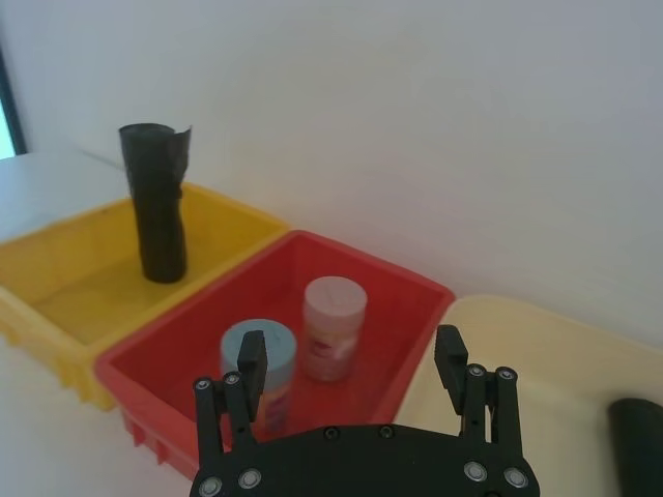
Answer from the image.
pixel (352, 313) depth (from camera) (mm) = 314
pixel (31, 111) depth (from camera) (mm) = 747
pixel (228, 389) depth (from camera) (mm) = 141
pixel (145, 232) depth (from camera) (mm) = 402
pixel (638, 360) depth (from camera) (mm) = 337
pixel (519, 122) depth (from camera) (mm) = 360
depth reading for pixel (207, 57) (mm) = 493
